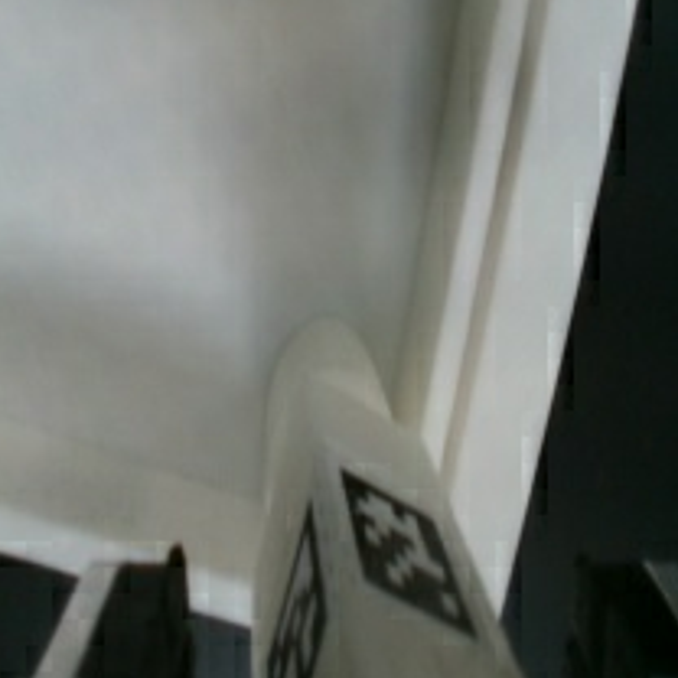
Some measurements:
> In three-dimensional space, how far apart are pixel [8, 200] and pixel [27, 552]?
5.4 centimeters
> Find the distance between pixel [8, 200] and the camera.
13.0 centimeters
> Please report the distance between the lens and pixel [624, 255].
15.3 centimeters
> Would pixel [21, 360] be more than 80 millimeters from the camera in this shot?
yes
